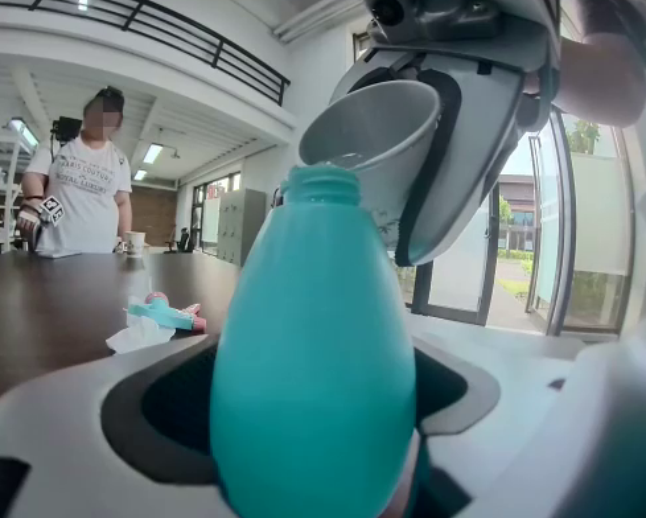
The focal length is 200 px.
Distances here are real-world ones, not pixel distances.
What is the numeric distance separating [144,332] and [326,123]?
0.25 meters

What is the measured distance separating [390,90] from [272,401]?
14.7 cm

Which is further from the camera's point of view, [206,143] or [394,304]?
[206,143]

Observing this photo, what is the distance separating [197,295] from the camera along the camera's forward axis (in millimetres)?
323

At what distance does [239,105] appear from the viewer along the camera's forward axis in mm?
1986

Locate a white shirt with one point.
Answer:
(85,179)

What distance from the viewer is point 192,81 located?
144.2 cm

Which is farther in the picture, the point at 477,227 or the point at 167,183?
the point at 167,183

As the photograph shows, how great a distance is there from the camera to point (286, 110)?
2742 millimetres

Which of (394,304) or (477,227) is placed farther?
(477,227)

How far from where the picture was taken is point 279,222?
0.07 meters

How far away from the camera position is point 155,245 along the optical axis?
435.5cm

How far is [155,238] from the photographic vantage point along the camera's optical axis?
4331mm

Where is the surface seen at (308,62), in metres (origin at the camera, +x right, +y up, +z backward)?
(-0.176, 3.289, -2.428)

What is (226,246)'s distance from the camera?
9.956 feet

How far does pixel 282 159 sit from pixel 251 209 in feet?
3.10

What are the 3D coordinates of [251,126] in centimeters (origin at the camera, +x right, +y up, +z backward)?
(-95.9, 181.0, -225.6)

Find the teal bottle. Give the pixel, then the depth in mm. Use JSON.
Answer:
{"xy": [315, 383], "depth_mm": 55}

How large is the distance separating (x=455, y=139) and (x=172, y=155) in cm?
470.1
